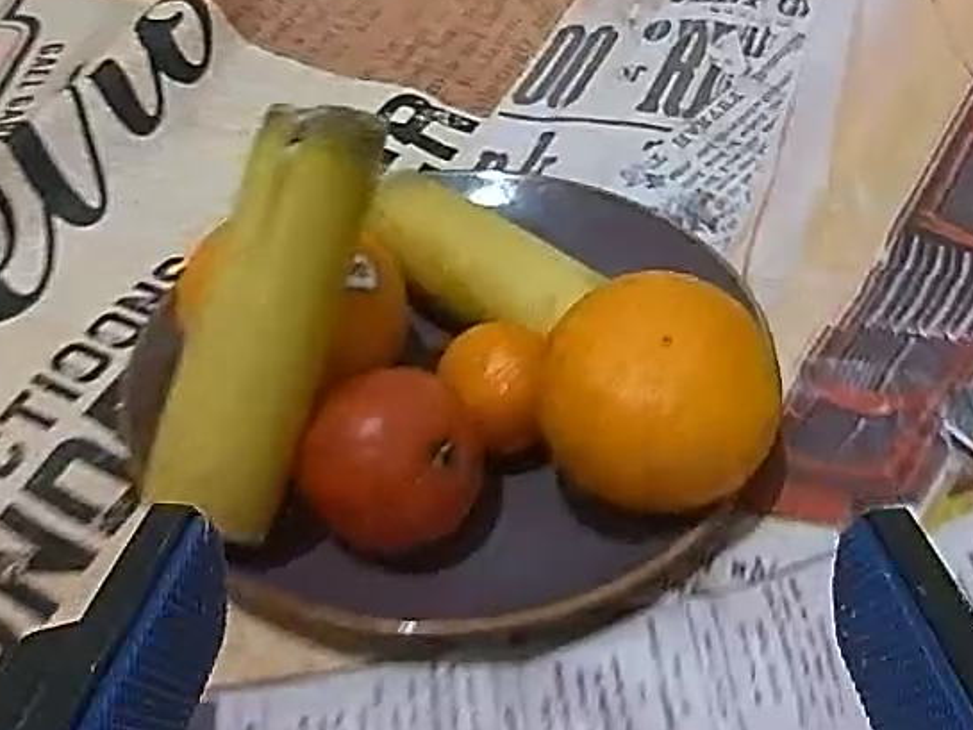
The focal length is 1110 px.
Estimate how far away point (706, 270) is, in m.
0.357
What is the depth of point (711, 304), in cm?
27.8
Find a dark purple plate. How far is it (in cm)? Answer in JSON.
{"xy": [540, 561], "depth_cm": 28.1}
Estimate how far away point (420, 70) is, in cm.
47.3
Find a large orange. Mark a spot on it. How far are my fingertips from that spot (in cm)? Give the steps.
Where the fingertips would meet: pixel (531, 563), depth ≈ 12.9 cm
Large orange: pixel (659, 416), depth ≈ 26.5 cm
Forward = object depth - fingertip depth = 26.5 - 12.9 = 13.6 cm
Right of the fingertips ≈ 3.2 cm
Down from the fingertips ≈ 0.2 cm
Straight-line distance = sqrt(forward^2 + right^2 + down^2) = sqrt(13.6^2 + 3.2^2 + 0.2^2) = 14.0 cm
